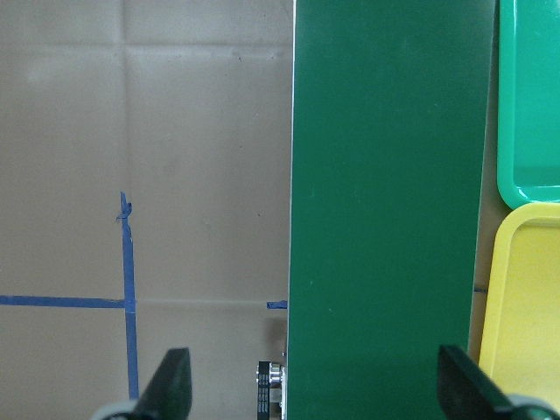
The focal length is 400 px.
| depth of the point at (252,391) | 416 mm |
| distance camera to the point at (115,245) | 400 mm |
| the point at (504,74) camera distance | 345 mm |
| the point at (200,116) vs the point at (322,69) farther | the point at (200,116) |
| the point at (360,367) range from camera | 334 mm |
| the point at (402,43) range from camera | 302 mm |
